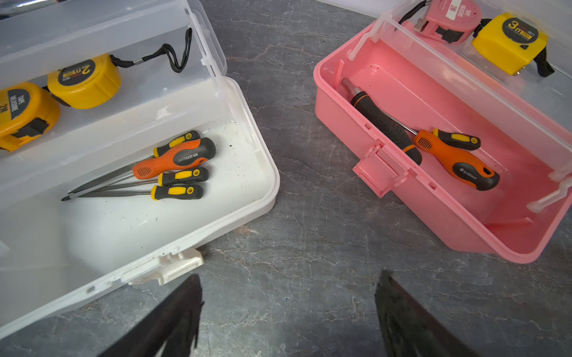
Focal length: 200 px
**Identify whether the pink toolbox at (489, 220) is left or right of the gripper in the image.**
right

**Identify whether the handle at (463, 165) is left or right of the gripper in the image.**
right

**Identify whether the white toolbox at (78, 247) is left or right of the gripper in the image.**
left

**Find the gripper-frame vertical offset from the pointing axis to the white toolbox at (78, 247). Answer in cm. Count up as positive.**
-9.3

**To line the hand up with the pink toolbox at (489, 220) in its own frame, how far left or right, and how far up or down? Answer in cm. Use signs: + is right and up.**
24.5, -6.7

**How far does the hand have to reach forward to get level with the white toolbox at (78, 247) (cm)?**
11.5

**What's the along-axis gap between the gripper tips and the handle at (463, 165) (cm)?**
16.5

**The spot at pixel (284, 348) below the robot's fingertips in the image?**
yes

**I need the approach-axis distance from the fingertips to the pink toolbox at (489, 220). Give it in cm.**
13.4

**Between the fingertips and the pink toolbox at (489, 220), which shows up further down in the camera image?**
the fingertips

